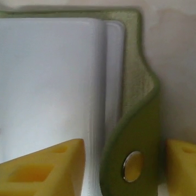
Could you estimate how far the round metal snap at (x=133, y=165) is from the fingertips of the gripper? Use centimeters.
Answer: 1.9 cm
